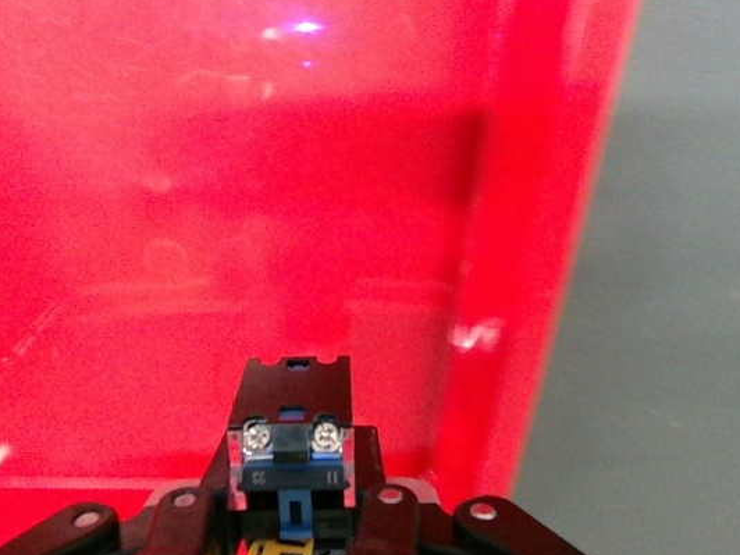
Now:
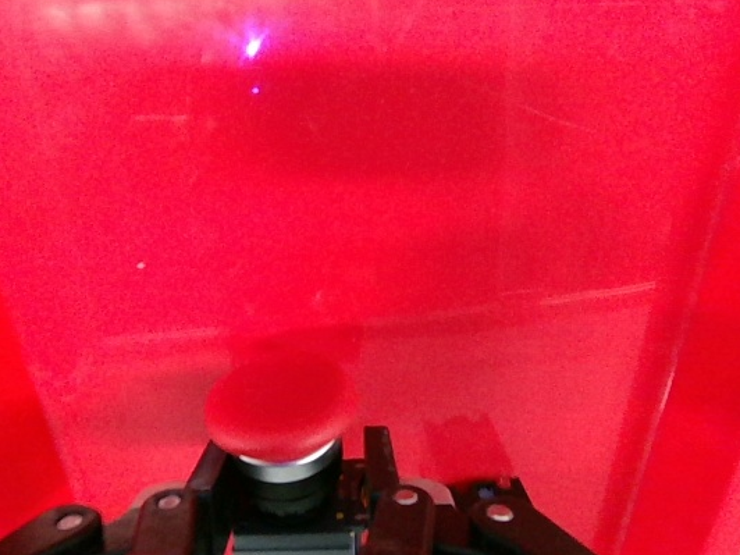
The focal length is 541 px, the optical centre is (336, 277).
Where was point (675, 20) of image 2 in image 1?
out of view
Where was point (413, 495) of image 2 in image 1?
on the gripper
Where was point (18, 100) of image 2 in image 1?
out of view
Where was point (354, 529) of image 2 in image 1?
moved
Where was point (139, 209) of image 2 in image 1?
out of view
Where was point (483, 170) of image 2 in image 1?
out of view
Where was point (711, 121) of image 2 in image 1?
out of view
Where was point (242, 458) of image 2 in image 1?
moved
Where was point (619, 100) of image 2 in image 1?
out of view
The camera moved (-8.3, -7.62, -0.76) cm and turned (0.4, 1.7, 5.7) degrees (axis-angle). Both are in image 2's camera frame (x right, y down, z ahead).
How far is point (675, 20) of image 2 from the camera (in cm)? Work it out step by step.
Same point in image 1: out of view, so can't triangulate
Estimated depth ≈ 13.7 cm
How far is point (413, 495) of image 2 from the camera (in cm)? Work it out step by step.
Same point in image 1: it moves with the camera, so can't triangulate
Estimated depth ≈ 11.7 cm
